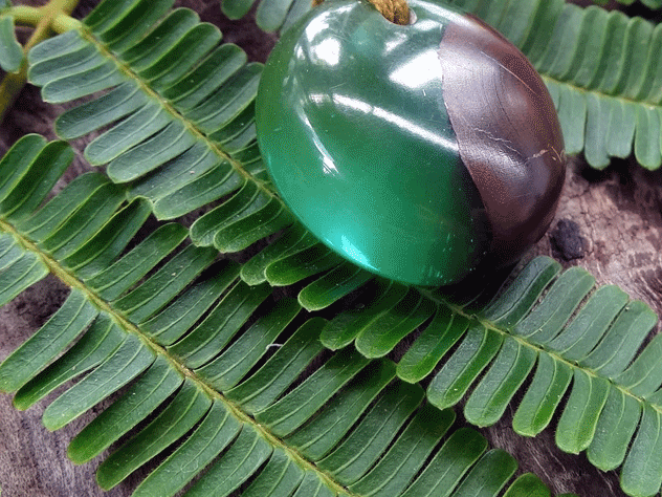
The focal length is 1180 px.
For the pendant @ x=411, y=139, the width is 2.9 centimeters.
